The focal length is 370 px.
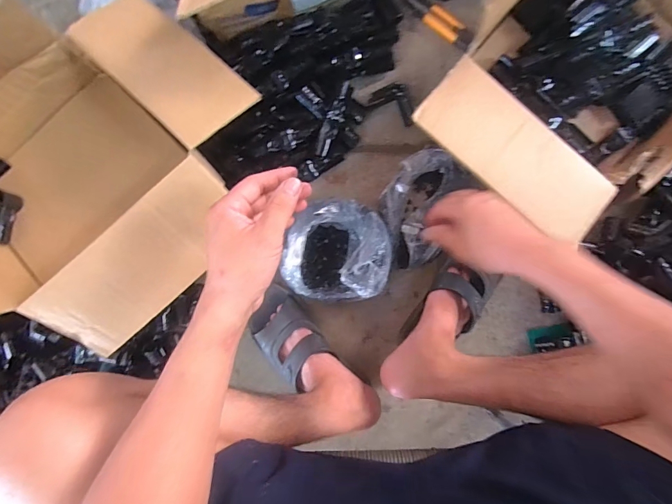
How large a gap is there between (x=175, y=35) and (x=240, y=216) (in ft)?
1.351

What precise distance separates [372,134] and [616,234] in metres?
0.463

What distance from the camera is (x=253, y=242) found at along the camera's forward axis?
32.0 cm

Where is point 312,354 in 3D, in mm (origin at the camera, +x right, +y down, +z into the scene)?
(-38, 166, 604)

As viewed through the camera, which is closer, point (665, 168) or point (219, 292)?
point (219, 292)

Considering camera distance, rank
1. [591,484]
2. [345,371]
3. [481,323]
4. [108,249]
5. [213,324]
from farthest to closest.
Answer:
[481,323] > [345,371] > [108,249] > [591,484] > [213,324]

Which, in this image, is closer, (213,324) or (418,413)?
(213,324)

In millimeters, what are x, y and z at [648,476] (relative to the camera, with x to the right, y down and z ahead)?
(291, 209, 347)

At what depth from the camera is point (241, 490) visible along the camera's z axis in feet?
1.168

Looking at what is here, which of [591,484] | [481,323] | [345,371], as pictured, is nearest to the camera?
[591,484]

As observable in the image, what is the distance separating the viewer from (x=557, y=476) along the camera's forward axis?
37.7 centimetres

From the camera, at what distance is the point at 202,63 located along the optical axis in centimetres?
57.5

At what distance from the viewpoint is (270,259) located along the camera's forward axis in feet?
1.081

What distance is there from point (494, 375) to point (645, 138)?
48.4cm

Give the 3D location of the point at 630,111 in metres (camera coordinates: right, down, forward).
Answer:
(0.487, -0.232, 0.618)

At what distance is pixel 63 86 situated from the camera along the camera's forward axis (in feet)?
2.058

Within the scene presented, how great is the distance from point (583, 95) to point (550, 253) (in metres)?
0.400

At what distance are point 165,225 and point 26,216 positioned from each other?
10.58 inches

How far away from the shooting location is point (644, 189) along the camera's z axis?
0.554 meters

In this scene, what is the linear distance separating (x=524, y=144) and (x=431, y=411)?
48.1 cm

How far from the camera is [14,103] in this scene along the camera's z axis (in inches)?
23.38

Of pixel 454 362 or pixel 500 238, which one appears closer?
pixel 500 238

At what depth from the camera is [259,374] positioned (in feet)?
2.206
